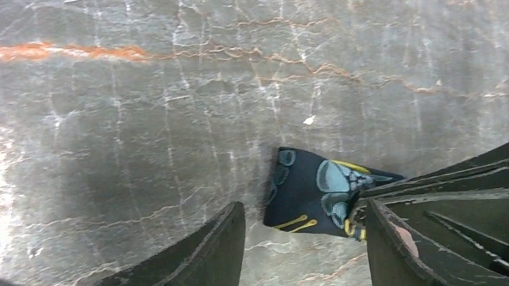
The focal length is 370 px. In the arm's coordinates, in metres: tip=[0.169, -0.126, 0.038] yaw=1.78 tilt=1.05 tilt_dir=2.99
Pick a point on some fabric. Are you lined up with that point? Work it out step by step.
Fabric: pixel (317, 183)
Where the gripper would land if it went straight down: (285, 209)
Error right in the picture: about 0.012 m
Error up in the picture: about 0.011 m
Picture right, in the arm's axes = (cos(yaw), sin(yaw)) = (cos(1.78), sin(1.78)) = (-0.208, 0.978)
Picture up, in the arm's axes = (-sin(yaw), cos(yaw)) = (-0.978, -0.208)
Move = error right * picture right + error up * picture up = 0.012 * (-0.208, 0.978) + 0.011 * (-0.978, -0.208) = (-0.013, 0.009) m
Target = tip + move = (0.169, -0.126) + (-0.013, 0.009) = (0.156, -0.117) m
Length of the move = sqrt((-0.013)^2 + 0.009^2) = 0.016 m
Lined up (within 0.02 m)? 0.016 < 0.02, so yes
